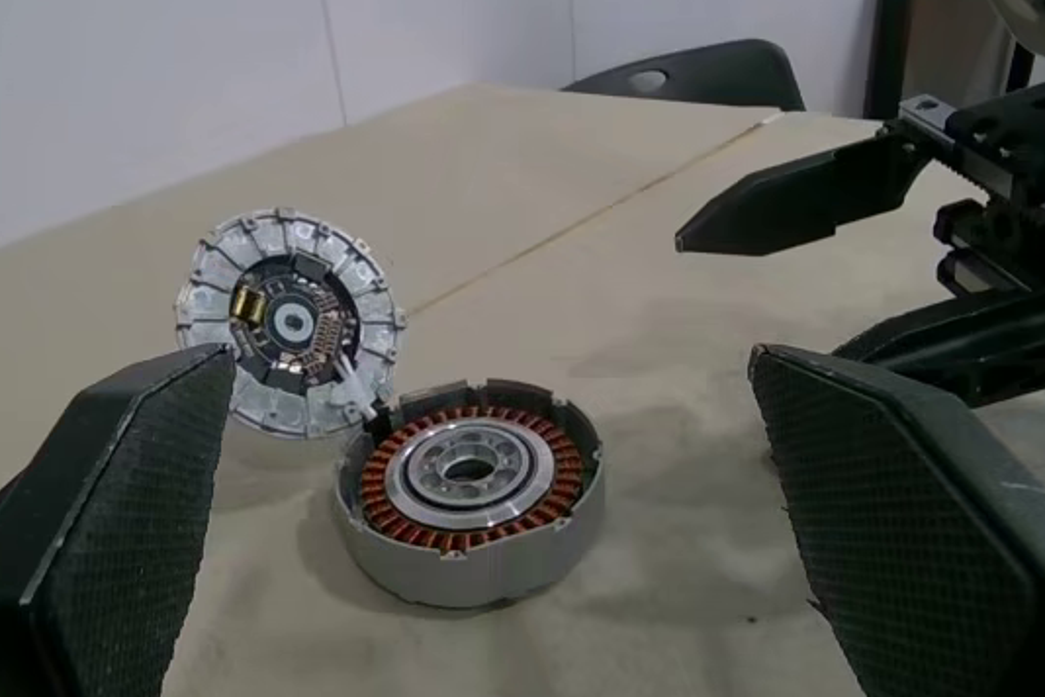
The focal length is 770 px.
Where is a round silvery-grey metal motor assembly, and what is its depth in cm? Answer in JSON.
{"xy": [470, 486], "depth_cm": 22.1}
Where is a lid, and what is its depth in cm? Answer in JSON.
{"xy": [282, 288], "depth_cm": 23.2}
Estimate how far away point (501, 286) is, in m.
0.402
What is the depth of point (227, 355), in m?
0.100
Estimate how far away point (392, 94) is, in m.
0.798
